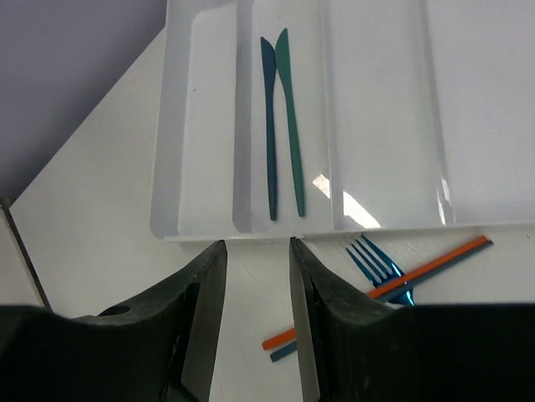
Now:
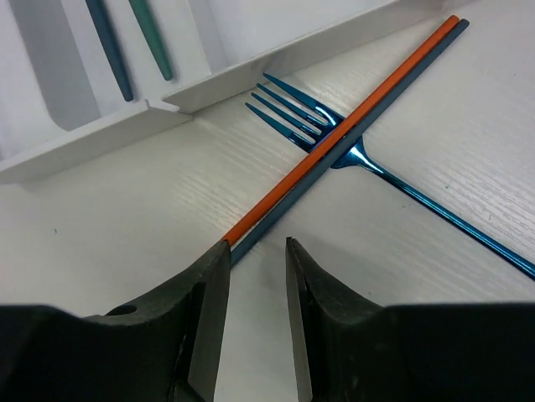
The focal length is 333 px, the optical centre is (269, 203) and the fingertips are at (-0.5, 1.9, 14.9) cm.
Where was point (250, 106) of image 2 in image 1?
[348, 250]
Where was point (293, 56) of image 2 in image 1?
[383, 234]
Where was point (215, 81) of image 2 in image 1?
[334, 234]
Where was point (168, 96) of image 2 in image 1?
[305, 233]
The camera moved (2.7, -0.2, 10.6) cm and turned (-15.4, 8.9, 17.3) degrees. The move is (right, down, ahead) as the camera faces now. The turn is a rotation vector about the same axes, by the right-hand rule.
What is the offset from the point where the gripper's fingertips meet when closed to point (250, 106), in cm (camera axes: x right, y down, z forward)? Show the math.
In image 1: (348, 250)
Lens distortion: small
Corrected for the turn = (348, 250) rotated by (15.4, -8.9, -17.3) degrees = (292, 144)
Shift in x = 292 − 250 = 42 px
Pixels from centre = 292 − 269 = 23 px
Depth = (focal length × move right − pixels from centre × move ahead) / shift = (333 × 2.7 − 23 × 10.6) / 42 = (899.1 − 243.8) / 42 = 655.3 / 42 = 15.6 cm
Right of the camera = (x − centre x) × depth / focal length = (250 − 269) × 15.6 / 333 = -0.9 cm
Down from the camera = (y − centre y) × depth / focal length = (106 − 203) × 15.6 / 333 = -4.5 cm
Offset = (right, down, depth) − fingertips = (-0.9, -4.5, 15.6) − (-0.5, 1.9, 14.9) = (-0.4, -6.4, 0.7) cm
Between the fingers? no
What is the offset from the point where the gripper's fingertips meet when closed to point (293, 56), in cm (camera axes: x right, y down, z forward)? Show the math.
In image 1: (383, 234)
Lens distortion: small
Corrected for the turn = (383, 234) rotated by (15.4, -8.9, -17.3) degrees = (321, 118)
Shift in y = 118 − 56 = 62 px
Pixels from centre = 118 − 203 = -85 px
Depth = (focal length × move down − pixels from centre × move ahead) / shift = (333 × (-0.2) − (-85) × 10.6) / 62 = (-66.6 − (-901)) / 62 = 834.4 / 62 = 13.5 cm
Right of the camera = (x − centre x) × depth / focal length = (293 − 269) × 13.5 / 333 = 1.0 cm
Down from the camera = (y − centre y) × depth / focal length = (56 − 203) × 13.5 / 333 = -6.0 cm
Offset = (right, down, depth) − fingertips = (1.0, -6.0, 13.5) − (-0.5, 1.9, 14.9) = (1.5, -7.9, -1.4) cm
Between the fingers? no
